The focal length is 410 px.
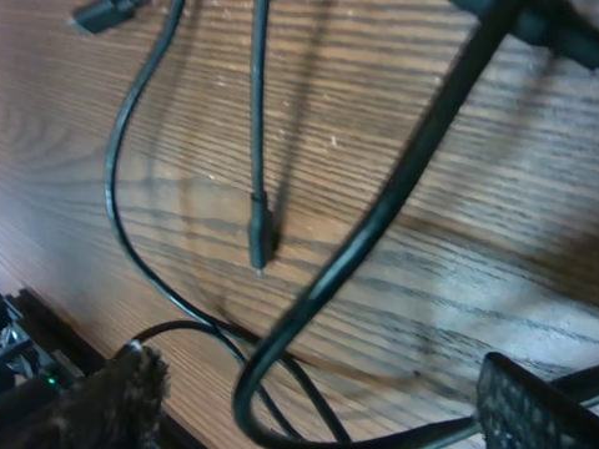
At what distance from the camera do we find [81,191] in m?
0.271

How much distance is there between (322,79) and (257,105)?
0.028m

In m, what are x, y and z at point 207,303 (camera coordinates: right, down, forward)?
(-0.048, 0.042, 0.219)

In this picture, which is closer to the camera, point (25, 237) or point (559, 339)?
point (559, 339)

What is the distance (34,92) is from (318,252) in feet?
0.750

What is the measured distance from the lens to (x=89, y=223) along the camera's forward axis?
28.2 centimetres

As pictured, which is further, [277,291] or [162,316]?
[162,316]

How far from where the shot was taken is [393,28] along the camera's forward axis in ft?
0.355

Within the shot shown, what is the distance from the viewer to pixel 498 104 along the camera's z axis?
9.8cm

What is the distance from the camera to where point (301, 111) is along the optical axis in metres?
0.137

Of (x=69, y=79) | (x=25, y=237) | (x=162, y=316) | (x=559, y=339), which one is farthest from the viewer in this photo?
(x=25, y=237)

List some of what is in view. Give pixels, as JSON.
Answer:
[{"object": "cables", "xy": [396, 201]}]

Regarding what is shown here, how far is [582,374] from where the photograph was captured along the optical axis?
4.14 inches

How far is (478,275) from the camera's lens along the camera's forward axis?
11.6cm

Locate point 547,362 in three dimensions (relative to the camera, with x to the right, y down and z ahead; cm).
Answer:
(7.1, 4.0, 11.1)

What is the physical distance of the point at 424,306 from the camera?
0.433 feet

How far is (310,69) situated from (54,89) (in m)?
0.192

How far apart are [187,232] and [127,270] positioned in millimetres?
85
